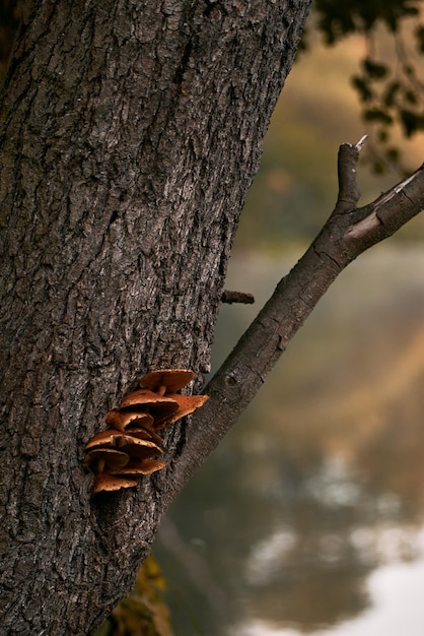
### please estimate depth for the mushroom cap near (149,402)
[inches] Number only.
56.1

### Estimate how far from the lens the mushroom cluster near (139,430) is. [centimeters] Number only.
143.4

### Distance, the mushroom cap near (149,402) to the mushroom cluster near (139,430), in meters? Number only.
0.033

